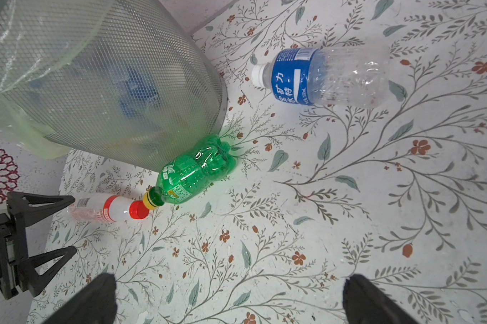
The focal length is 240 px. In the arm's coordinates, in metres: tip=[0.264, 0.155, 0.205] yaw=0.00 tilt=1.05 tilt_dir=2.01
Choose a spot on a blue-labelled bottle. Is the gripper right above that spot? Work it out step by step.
Blue-labelled bottle: pixel (317, 78)
Spot straight below the gripper: (348, 283)
Error right in the picture ≈ 0.017 m (measured parallel to the ground, though from here the point appears left of the landing spot)
Error up in the picture ≈ 0.190 m
Picture right, in the arm's axes = (cos(yaw), sin(yaw)) = (cos(0.00), sin(0.00)) = (1.000, 0.000)
Picture up, in the arm's axes = (-sin(yaw), cos(yaw)) = (0.000, 1.000)
Move = error right · picture right + error up · picture up = 0.017 · (1.000, 0.000) + 0.190 · (0.000, 1.000) = (0.017, 0.190) m
New position = tip + move = (0.264, 0.155) + (0.017, 0.190) = (0.281, 0.345) m
Length of the move = √(0.017² + 0.190²) = 0.191 m
Lined up (within 0.02 m)? 0.191 ≥ 0.02, so no
